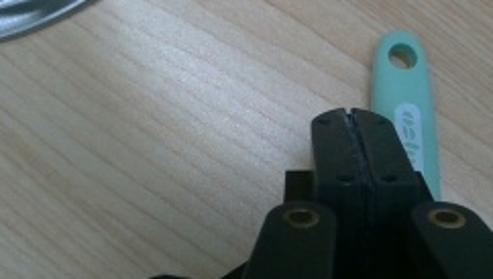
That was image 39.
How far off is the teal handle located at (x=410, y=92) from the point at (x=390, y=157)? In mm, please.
32 mm

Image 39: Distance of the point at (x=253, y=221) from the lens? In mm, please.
115 mm

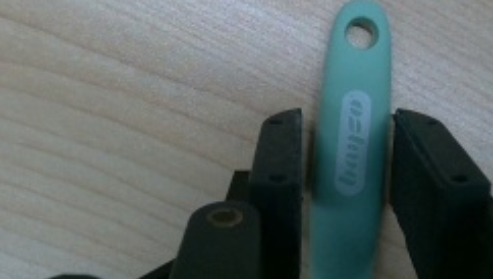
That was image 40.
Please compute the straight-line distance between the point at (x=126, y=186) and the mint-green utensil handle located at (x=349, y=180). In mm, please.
59 mm

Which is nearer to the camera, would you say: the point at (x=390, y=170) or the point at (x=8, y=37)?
The point at (x=390, y=170)

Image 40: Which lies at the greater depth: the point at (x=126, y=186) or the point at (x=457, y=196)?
The point at (x=126, y=186)

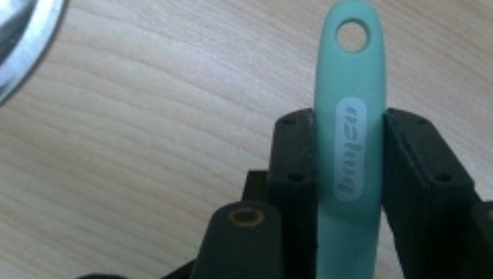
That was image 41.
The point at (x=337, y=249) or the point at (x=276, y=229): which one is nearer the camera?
The point at (x=276, y=229)

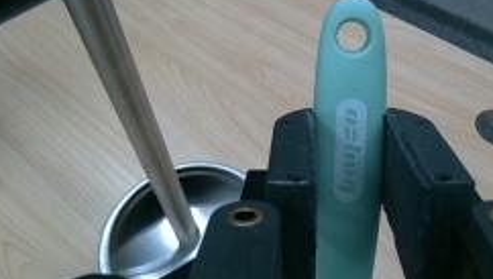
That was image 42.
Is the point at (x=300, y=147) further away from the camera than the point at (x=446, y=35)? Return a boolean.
False

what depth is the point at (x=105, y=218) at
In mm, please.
412 mm

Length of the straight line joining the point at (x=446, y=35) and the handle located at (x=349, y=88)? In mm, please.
1495 mm

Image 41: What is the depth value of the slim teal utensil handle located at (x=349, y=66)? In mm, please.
97 mm

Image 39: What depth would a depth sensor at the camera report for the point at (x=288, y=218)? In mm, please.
72 mm

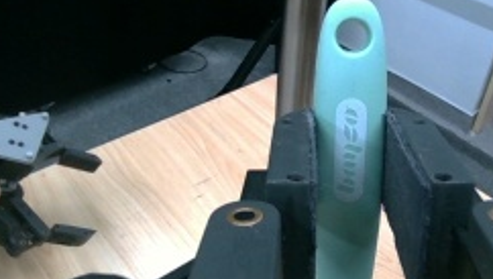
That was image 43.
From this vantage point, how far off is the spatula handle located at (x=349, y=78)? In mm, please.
94 mm

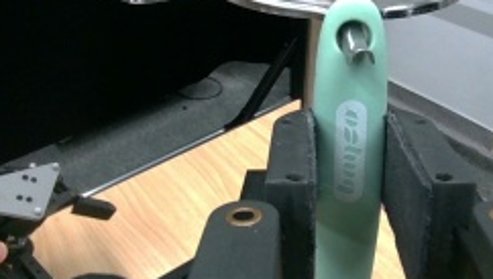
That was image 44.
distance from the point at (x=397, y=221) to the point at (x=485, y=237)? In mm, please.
29 mm

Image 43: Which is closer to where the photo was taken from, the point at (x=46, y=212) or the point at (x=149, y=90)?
The point at (x=46, y=212)

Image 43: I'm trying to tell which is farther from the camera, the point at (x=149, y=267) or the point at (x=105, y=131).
The point at (x=105, y=131)

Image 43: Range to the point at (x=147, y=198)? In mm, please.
585 mm

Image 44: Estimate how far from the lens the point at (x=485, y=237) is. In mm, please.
60 mm

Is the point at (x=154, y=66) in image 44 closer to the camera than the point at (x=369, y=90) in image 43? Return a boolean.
False

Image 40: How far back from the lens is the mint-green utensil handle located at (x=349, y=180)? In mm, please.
88 mm

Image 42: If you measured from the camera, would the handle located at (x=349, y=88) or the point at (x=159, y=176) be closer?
The handle located at (x=349, y=88)

